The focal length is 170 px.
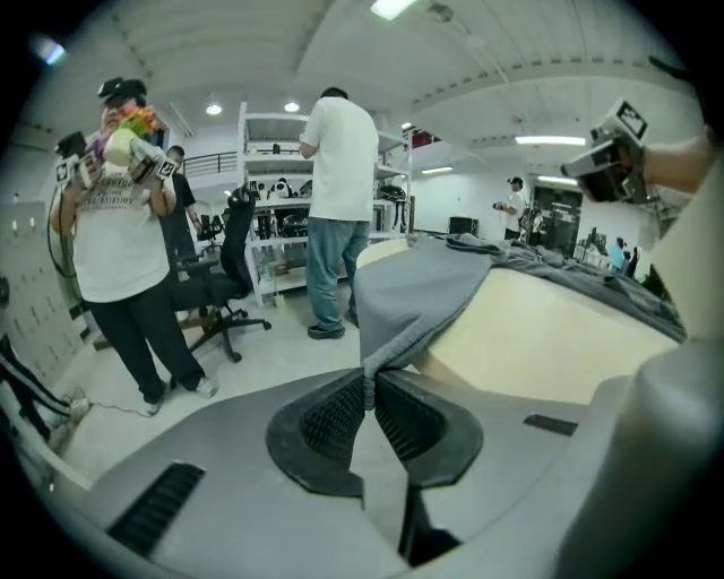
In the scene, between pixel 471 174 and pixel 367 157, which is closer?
pixel 367 157

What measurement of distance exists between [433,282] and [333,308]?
998 millimetres

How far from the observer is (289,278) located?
181.8 centimetres

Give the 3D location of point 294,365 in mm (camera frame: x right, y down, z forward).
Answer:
(-432, 477, 957)

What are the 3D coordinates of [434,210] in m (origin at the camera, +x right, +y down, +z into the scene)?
(2.506, -2.790, 5.568)

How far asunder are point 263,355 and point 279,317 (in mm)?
461

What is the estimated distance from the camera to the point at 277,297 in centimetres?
156.4

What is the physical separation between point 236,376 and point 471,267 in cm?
124.9

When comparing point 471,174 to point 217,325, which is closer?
point 217,325

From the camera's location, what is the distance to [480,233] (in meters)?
4.582

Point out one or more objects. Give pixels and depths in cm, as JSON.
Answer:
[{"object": "rolling office chair", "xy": [231, 269], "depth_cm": 105.6}]

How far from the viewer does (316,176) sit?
34.18 inches

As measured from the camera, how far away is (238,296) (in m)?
1.041

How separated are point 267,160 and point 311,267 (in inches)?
45.63

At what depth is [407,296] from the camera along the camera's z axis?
0.532 ft

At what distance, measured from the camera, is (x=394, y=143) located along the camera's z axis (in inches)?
70.71

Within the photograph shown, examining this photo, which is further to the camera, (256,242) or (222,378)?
(256,242)

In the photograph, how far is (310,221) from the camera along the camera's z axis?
959 mm
